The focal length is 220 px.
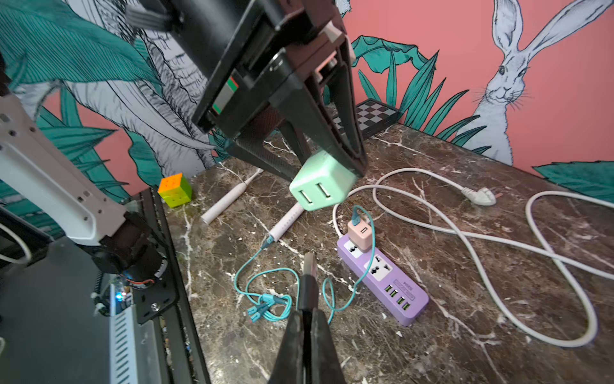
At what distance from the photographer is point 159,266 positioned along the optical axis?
0.43 meters

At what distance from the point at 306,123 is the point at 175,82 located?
0.62m

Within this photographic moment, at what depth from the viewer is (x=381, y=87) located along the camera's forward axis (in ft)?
2.23

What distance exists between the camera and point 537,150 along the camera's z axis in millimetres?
451

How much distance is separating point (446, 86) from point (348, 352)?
587 millimetres

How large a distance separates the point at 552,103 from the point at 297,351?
0.61 m

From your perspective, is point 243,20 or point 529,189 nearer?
point 243,20

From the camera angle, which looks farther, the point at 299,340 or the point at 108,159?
the point at 108,159

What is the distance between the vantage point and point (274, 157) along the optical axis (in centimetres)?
15.0

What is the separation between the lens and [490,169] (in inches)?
19.24

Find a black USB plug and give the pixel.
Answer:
(309, 266)

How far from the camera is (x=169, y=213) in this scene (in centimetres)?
56.0

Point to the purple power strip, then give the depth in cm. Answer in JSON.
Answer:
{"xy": [412, 309], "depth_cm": 30.3}

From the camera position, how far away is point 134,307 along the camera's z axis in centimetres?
40.0

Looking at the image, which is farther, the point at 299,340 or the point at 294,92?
the point at 294,92

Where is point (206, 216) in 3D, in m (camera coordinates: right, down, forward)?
(-0.227, 0.041, 0.502)

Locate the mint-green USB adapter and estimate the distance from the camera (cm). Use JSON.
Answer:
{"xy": [316, 193], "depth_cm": 13.9}

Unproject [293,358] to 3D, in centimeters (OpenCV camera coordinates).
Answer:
(-0.3, 4.6, 6.7)

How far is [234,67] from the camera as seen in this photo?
0.322ft

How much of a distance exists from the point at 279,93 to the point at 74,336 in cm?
55.7
